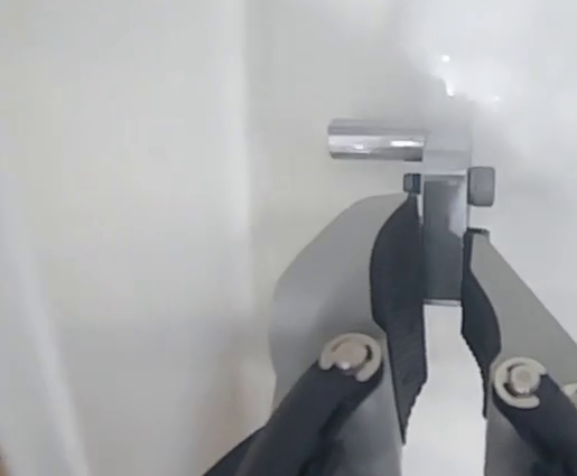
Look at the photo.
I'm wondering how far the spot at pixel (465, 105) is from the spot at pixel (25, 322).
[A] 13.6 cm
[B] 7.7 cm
A
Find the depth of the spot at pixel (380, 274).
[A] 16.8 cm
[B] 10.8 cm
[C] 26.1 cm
B
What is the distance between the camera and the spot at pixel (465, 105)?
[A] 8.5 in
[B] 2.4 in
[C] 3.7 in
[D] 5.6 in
D
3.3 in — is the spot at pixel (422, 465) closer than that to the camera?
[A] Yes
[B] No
B
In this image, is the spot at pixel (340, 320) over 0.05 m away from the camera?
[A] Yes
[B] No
A
